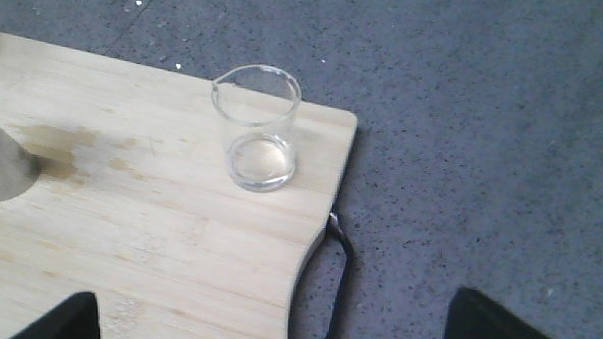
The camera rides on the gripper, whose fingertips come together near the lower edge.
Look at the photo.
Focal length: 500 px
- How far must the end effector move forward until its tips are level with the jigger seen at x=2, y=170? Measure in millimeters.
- Close to 176 mm.
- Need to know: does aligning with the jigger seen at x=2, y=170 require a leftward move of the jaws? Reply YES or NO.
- YES.
